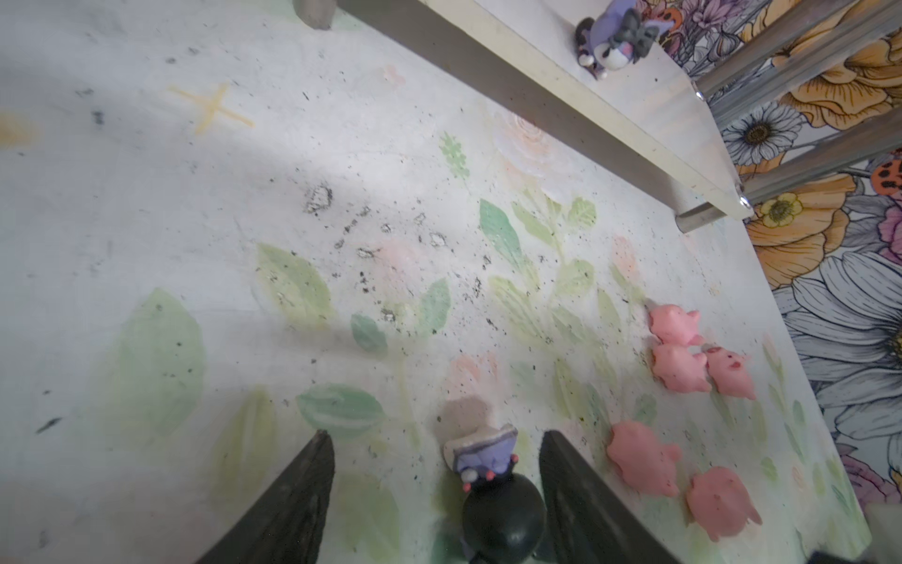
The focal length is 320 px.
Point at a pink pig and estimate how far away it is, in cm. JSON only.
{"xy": [646, 459], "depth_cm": 19.3}
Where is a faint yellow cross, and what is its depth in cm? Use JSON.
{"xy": [211, 104], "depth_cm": 14.8}
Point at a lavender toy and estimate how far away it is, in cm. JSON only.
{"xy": [615, 40], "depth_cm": 20.1}
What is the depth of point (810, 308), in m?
0.562
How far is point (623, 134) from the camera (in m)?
0.256
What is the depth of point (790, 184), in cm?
33.1
